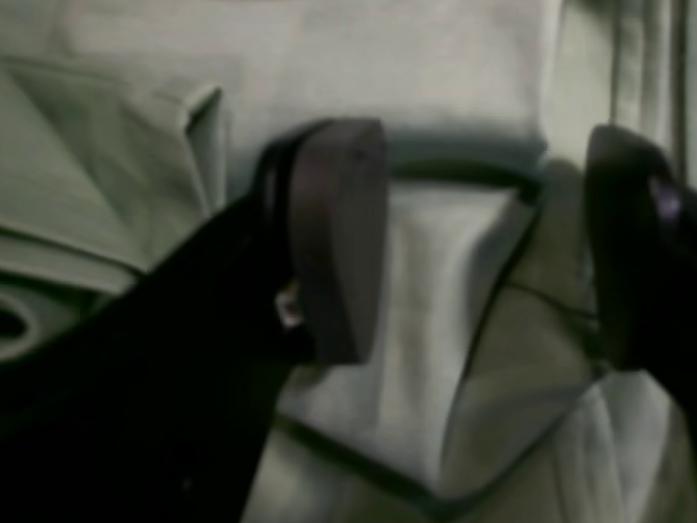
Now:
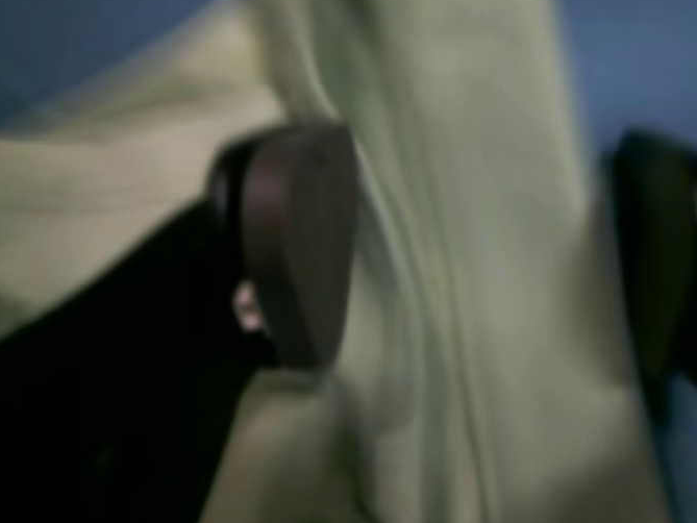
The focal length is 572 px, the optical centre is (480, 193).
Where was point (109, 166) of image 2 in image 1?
out of view
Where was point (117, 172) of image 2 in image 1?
out of view
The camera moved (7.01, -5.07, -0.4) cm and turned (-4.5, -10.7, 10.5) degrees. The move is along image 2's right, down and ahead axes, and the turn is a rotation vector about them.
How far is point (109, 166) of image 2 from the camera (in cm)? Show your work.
Match in image 1: out of view, so can't triangulate
Depth by eye ~ 12.8 cm
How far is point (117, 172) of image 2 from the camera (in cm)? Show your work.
Match in image 1: out of view, so can't triangulate
Depth by eye ~ 12.7 cm
